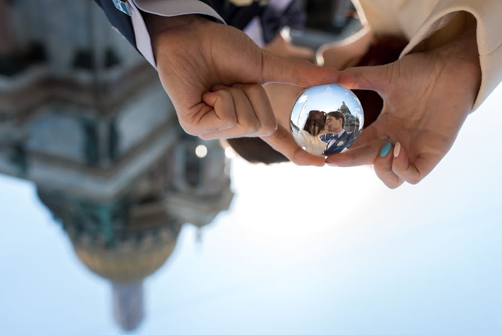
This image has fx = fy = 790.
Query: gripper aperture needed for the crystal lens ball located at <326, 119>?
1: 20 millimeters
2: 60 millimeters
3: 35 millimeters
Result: 2
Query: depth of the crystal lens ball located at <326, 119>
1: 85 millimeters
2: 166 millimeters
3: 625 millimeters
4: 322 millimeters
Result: 3
